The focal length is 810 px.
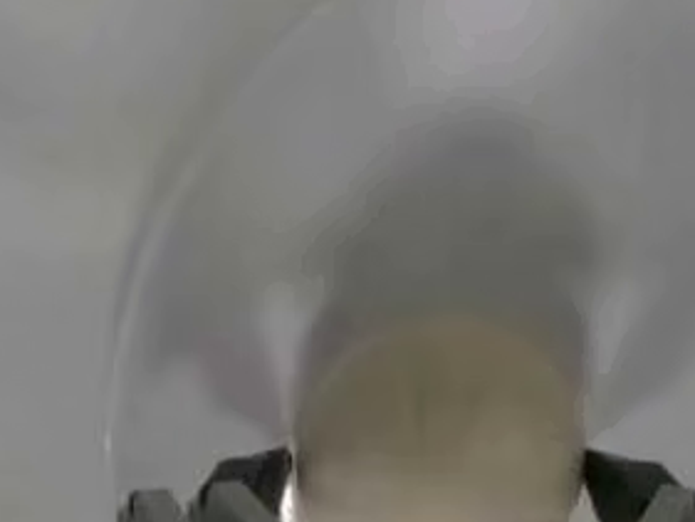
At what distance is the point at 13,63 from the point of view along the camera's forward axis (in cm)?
25.7

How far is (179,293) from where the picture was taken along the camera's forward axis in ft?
0.778

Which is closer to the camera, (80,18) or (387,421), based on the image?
(387,421)

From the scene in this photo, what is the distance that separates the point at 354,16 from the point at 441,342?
9.6cm

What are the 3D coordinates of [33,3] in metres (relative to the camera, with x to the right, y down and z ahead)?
(-0.096, -0.079, 0.257)

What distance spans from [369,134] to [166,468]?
0.380 feet

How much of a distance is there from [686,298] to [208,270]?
142 millimetres

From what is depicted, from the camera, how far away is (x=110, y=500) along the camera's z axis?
0.831 ft

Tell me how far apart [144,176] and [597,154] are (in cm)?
13.8

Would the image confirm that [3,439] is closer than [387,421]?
No

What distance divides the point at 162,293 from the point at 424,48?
103mm

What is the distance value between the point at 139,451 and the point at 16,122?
0.354 ft

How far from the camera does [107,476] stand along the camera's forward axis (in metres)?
0.251

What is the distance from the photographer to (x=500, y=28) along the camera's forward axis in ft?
0.768

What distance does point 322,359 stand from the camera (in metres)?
0.246

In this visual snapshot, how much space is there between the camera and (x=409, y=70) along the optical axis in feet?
0.771

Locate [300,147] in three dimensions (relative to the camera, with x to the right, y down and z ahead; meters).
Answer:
(-0.013, -0.033, 0.236)

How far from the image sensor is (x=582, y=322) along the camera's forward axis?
240 mm

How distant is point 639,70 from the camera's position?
0.234 m

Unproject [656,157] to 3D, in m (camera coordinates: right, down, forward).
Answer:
(0.093, -0.031, 0.237)
